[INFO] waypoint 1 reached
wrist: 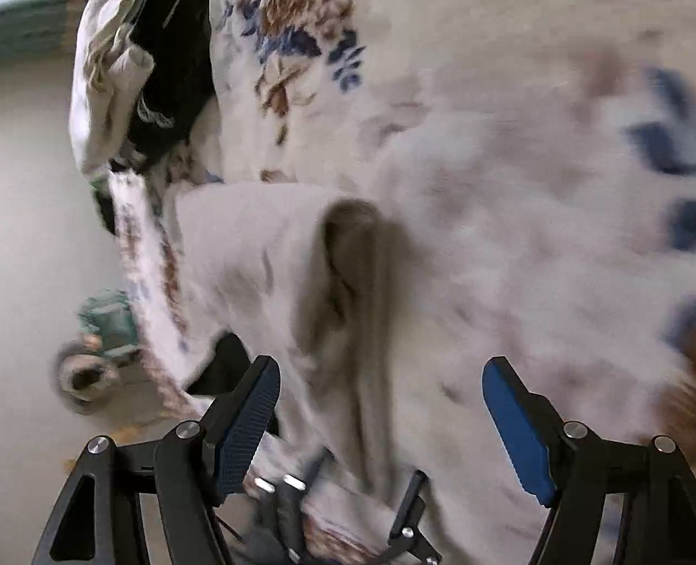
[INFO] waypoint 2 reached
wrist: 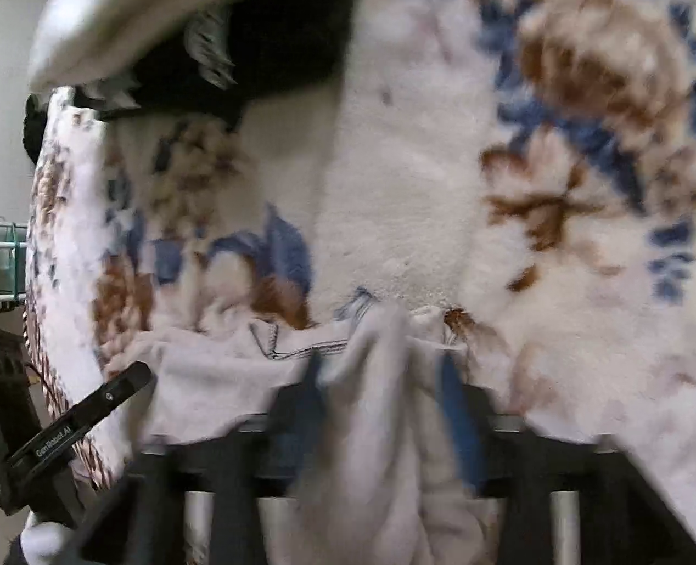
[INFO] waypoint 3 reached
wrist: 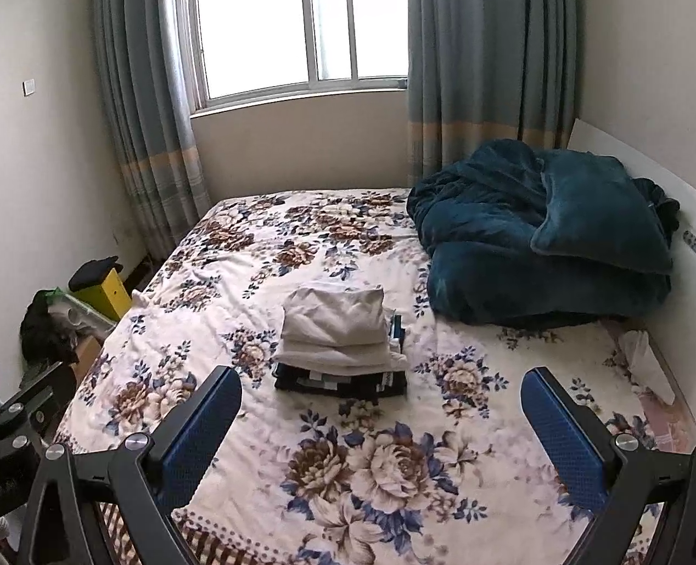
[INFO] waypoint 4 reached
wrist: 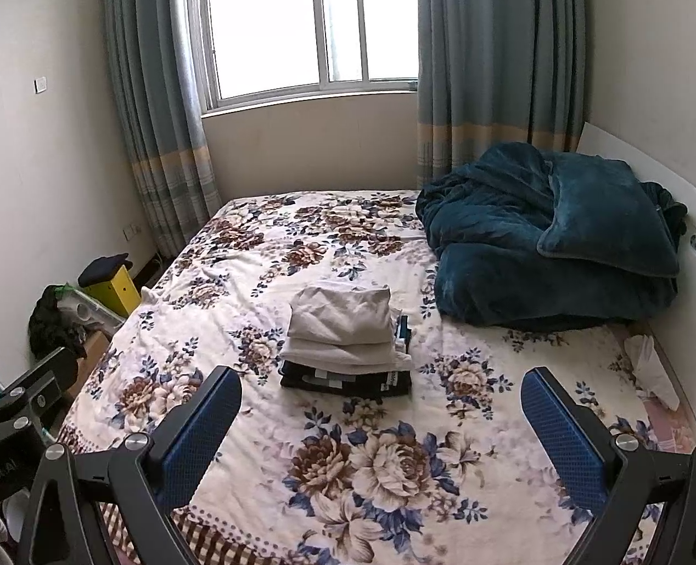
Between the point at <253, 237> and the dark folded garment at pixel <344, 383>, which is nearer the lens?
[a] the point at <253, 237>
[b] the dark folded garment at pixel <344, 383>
[b] the dark folded garment at pixel <344, 383>
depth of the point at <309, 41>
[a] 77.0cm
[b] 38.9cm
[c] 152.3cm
[c] 152.3cm
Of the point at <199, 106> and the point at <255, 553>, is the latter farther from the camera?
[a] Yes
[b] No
[b] No
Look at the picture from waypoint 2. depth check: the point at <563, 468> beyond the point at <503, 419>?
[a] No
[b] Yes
[a] No
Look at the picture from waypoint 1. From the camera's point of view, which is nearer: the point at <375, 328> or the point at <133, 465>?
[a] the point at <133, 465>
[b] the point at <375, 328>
[a] the point at <133, 465>
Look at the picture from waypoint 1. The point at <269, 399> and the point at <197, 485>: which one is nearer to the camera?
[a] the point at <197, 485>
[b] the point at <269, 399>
[a] the point at <197, 485>
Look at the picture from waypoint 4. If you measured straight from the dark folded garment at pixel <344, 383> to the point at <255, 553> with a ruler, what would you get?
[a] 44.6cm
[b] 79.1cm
[a] 44.6cm
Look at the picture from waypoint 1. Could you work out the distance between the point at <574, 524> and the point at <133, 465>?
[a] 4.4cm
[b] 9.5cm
[b] 9.5cm
